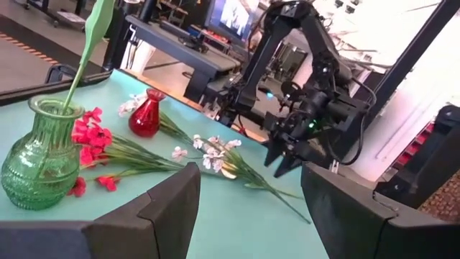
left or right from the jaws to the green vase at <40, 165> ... left
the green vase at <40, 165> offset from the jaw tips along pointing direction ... 12.7 centimeters
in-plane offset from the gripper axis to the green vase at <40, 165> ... 22.1 centimeters left, 6.6 centimeters down
